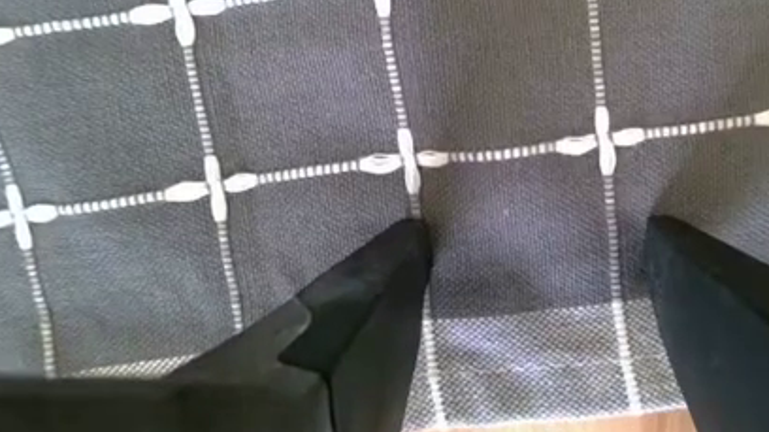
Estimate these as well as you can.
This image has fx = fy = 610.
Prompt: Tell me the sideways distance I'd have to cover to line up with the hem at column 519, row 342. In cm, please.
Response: From here, 0.3 centimeters to the left.

